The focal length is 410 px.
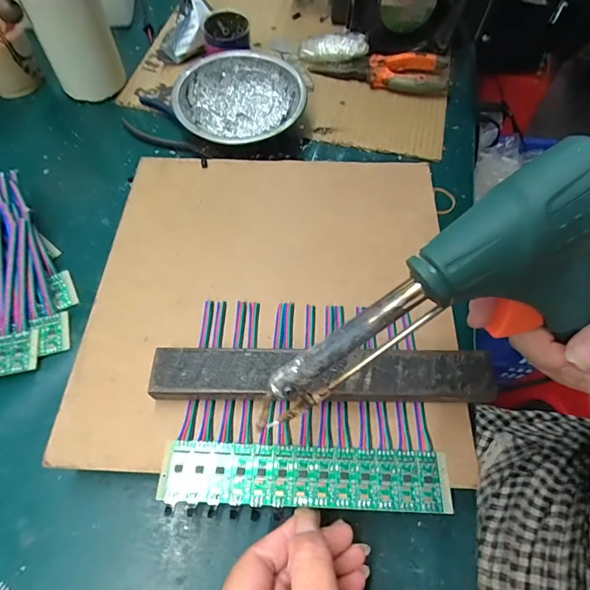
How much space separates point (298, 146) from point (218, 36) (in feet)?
0.473

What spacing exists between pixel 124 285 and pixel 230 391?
12.2cm

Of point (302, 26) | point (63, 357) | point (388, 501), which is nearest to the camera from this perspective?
point (388, 501)

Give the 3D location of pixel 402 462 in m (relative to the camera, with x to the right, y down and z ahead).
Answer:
(0.063, 0.099, 0.240)

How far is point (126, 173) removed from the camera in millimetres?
397

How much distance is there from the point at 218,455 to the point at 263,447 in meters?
0.027

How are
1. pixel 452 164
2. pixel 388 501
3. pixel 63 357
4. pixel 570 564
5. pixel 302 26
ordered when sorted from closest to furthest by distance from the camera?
pixel 388 501
pixel 570 564
pixel 63 357
pixel 452 164
pixel 302 26

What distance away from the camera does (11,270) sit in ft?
1.060

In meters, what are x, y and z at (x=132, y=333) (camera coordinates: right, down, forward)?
(-0.112, 0.026, 0.279)

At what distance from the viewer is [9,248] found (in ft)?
1.079

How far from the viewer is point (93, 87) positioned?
0.431 meters

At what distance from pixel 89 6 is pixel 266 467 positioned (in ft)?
1.417

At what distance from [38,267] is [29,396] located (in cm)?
10.1

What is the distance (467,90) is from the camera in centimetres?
48.5

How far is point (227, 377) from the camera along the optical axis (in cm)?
24.8

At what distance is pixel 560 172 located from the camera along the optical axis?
16.2 cm

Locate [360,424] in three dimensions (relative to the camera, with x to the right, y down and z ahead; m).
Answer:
(0.040, 0.080, 0.251)

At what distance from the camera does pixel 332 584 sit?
183mm

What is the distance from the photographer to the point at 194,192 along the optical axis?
344mm

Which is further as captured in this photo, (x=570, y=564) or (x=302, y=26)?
(x=302, y=26)

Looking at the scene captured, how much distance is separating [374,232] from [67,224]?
27.2 cm

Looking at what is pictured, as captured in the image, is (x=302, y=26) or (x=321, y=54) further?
(x=302, y=26)
